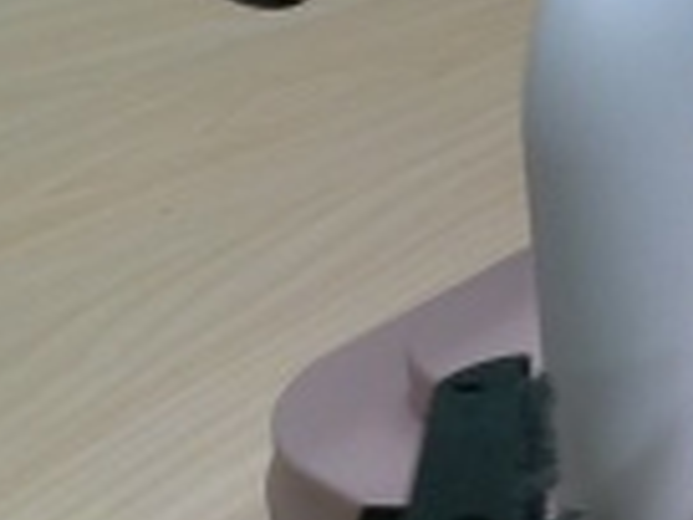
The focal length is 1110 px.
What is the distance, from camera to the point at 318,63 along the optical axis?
0.534 meters

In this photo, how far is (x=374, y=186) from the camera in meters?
0.469

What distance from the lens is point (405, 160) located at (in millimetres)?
485

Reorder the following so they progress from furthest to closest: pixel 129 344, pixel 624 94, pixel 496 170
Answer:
pixel 496 170
pixel 129 344
pixel 624 94

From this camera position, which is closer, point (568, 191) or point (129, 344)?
point (568, 191)

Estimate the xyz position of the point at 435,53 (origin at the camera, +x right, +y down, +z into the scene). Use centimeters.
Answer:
(4.5, -9.8, 55.0)

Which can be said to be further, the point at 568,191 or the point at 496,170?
the point at 496,170

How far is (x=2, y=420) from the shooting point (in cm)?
36.3

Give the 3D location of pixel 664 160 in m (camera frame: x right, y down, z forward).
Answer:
(0.024, -0.008, 0.083)

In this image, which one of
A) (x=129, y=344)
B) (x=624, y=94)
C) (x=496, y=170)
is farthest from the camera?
(x=496, y=170)

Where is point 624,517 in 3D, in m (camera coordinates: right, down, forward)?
(0.027, 0.025, 0.104)

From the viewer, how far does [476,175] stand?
0.482 metres

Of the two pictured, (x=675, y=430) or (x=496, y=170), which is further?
(x=496, y=170)

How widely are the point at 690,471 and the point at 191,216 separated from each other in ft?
1.155

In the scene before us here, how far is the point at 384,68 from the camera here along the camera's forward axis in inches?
21.16

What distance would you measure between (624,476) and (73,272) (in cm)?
33.7

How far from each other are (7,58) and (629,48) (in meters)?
0.465

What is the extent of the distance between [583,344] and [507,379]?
1.5 centimetres

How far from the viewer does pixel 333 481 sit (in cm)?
17.4

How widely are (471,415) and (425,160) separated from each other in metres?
0.396

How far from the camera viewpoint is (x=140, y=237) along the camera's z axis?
0.432 m

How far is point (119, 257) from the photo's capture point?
424 millimetres

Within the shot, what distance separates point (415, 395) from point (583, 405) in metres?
0.089
